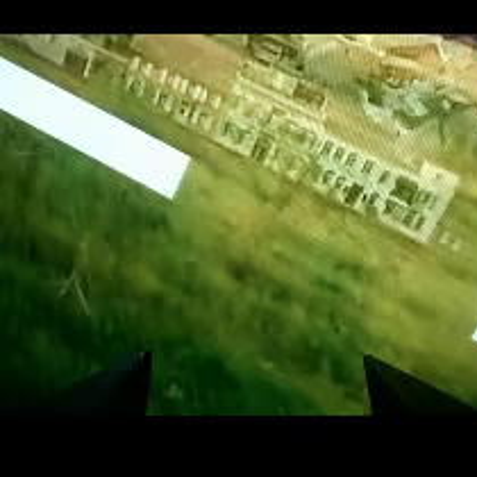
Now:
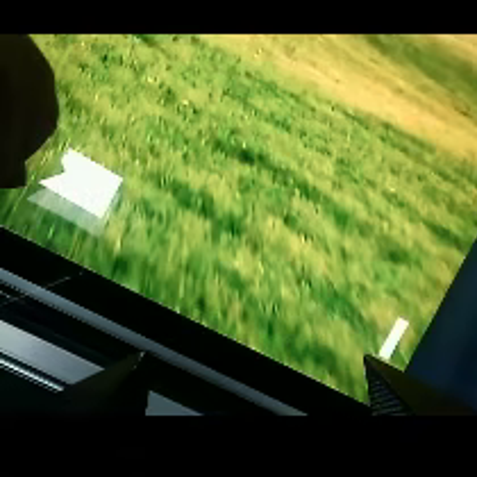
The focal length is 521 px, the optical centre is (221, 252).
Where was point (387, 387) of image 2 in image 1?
on the gripper
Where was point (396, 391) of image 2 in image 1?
on the gripper
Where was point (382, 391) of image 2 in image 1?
on the gripper
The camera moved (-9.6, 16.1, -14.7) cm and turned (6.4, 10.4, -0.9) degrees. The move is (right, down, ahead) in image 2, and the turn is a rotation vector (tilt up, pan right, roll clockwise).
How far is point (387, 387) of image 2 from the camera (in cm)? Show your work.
Match in image 1: it moves with the camera, so can't triangulate
Estimated depth ≈ 16.5 cm
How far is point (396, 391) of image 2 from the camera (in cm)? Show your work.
Match in image 1: it moves with the camera, so can't triangulate
Estimated depth ≈ 15.8 cm
